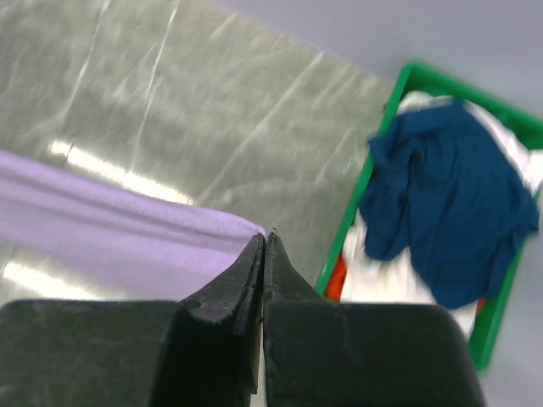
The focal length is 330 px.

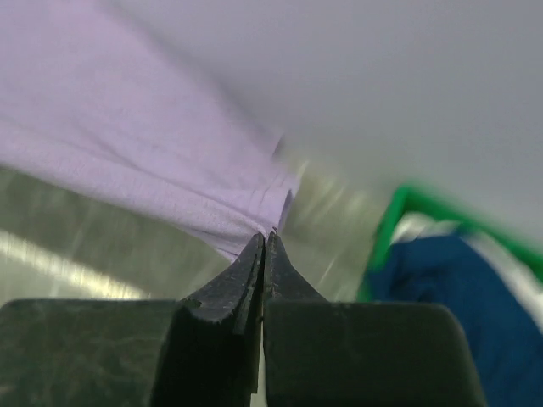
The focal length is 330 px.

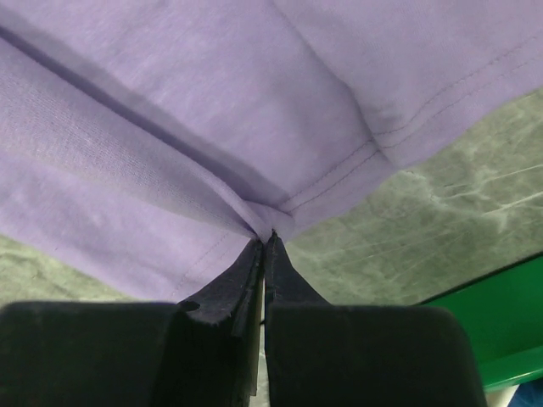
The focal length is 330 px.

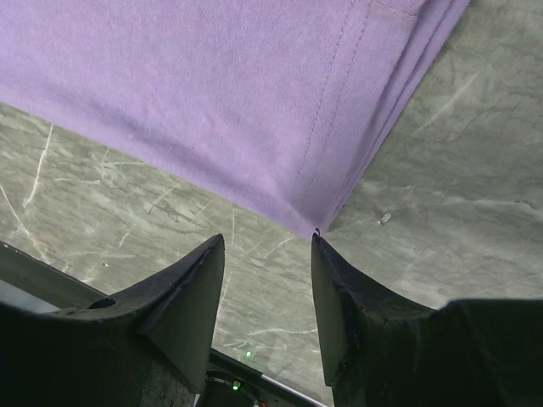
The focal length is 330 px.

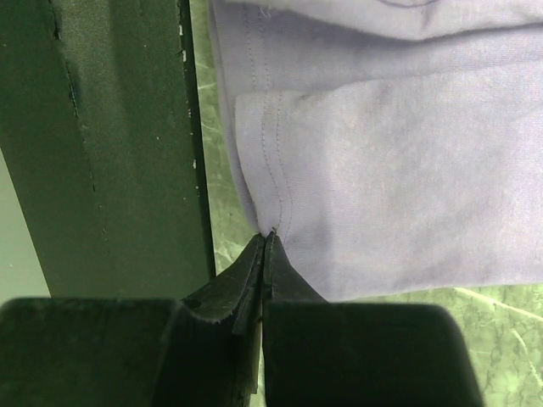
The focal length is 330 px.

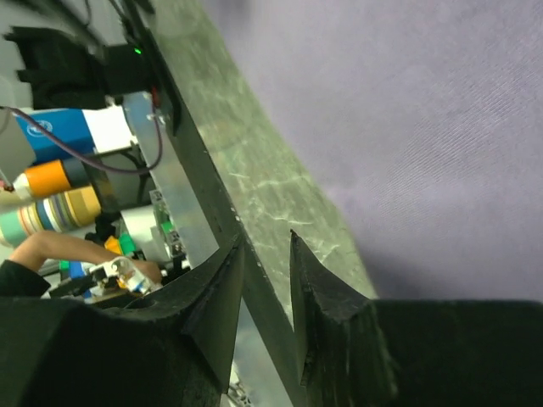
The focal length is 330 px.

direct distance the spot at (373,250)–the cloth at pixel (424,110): 7.5 centimeters.
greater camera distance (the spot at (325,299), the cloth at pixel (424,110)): The cloth at pixel (424,110).
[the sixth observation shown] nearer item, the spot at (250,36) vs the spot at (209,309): The spot at (209,309).
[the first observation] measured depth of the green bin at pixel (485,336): 43.1 centimeters.
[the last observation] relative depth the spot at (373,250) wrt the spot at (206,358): 8.8 centimeters.
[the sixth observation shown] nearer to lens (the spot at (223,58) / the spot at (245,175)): The spot at (223,58).
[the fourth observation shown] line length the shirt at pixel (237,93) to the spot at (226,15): 3.1 centimeters.
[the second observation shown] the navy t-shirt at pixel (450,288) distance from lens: 36.6 centimeters.
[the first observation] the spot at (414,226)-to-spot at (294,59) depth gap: 9.5 centimeters.
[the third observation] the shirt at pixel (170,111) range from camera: 12.3 centimeters.
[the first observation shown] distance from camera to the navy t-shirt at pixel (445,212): 42.2 centimeters.
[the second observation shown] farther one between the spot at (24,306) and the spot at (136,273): The spot at (136,273).
